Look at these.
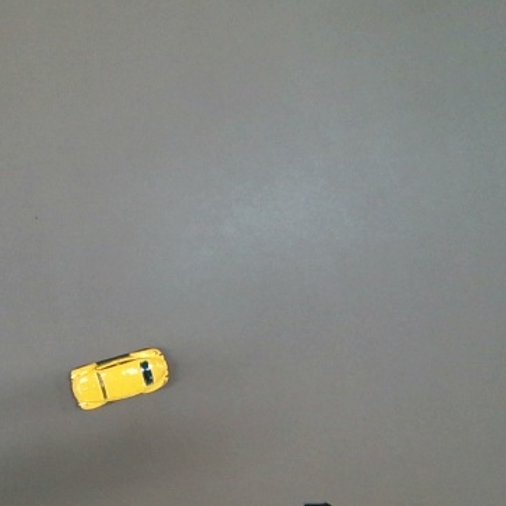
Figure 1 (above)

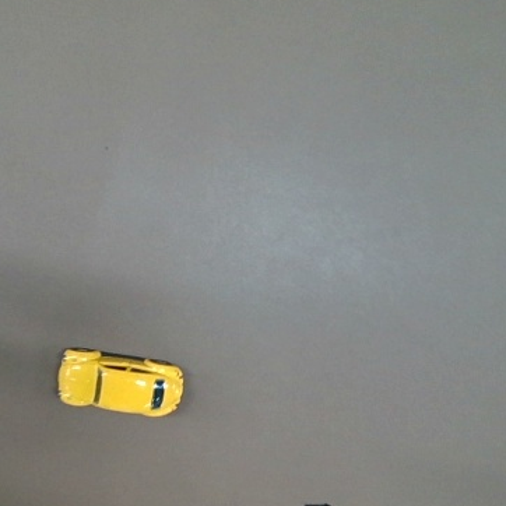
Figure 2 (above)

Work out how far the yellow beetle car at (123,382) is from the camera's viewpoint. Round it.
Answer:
43 cm
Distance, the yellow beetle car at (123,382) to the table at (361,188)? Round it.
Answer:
26 cm
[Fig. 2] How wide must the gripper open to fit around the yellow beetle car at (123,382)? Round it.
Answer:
4 cm
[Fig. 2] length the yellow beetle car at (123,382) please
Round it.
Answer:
10 cm
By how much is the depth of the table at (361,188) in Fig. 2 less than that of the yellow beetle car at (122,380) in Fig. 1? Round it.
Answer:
10 cm
